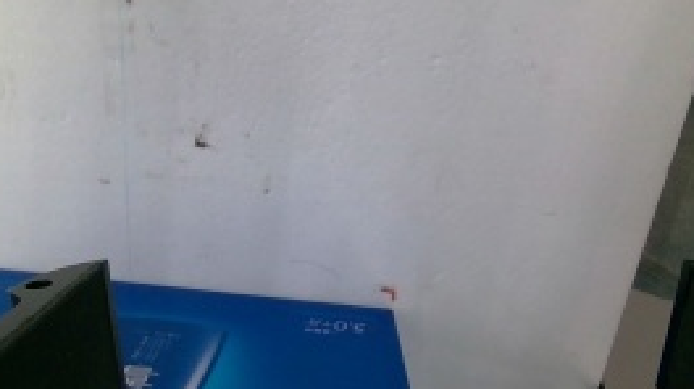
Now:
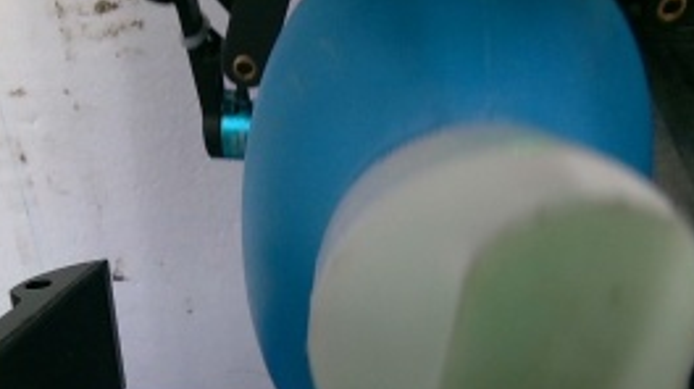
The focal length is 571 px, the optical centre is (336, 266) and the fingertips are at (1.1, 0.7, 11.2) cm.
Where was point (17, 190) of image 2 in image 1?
[116, 33]
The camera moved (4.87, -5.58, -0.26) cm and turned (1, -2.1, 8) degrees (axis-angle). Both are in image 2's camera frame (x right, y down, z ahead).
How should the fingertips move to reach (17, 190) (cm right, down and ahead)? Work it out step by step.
Match in image 1: (116, 33)
Lens distortion: small
Corrected for the turn = (116, 33) rotated by (-1, 2.1, -8) degrees = (112, 78)
Disparity in y = 78 - 190 = -112 px
Pixels from centre = 78 - 266 = -188 px
Depth = (focal length * move down - pixels from centre * move ahead) / disparity = (571 * (-5.58) - (-188) * (-0.26)) / (-112) = (-3186.18 - 48.88) / (-112) = -3235.06 / (-112) = 28.9 cm
Right of the camera: about -16.3 cm
Down from the camera: about -3.9 cm
From the fingertips = (right, down, depth) - fingertips = (-16.3, -3.9, 28.9) - (1.1, 0.7, 11.2) = (-17.4, -4.6, 17.7) cm
Between the fingers? no
